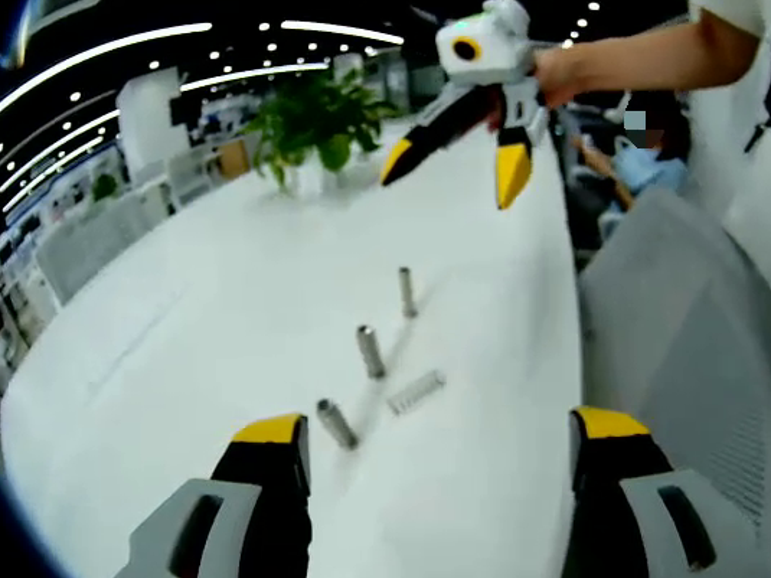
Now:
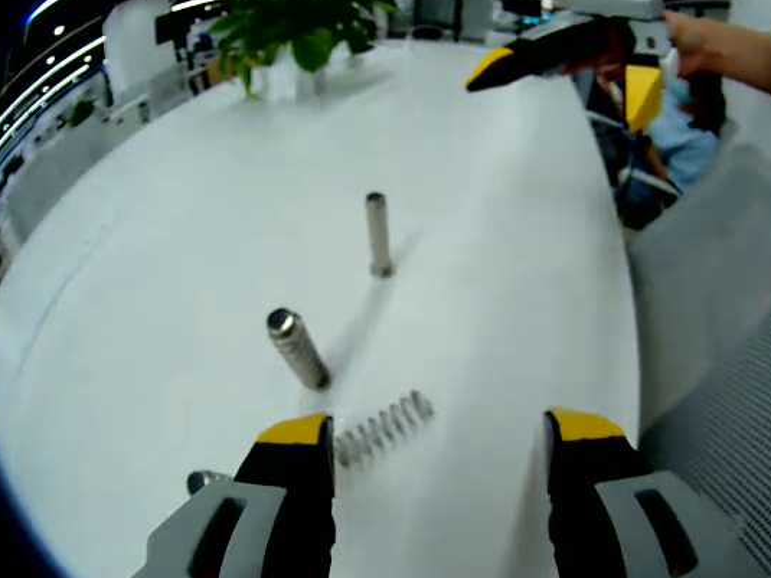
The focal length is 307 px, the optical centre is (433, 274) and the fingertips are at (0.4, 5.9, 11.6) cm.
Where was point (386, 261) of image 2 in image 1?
[413, 307]
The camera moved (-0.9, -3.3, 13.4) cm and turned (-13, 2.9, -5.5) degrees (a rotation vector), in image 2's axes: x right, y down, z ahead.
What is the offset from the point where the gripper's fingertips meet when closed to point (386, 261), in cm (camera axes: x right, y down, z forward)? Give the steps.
Match in image 1: (413, 307)
Lens distortion: too large to triangulate
Estimated depth: about 19.5 cm
Right of the camera = (x - centre x) * depth / focal length = (386 - 433) * 19.5 / 307 = -3.0 cm
Down from the camera = (y - centre y) * depth / focal length = (261 - 274) * 19.5 / 307 = -0.8 cm
Offset = (right, down, depth) - fingertips = (-3.0, -0.8, 19.5) - (0.4, 5.9, 11.6) = (-3.4, -6.7, 7.9) cm
Is that point where the fingertips would close? no
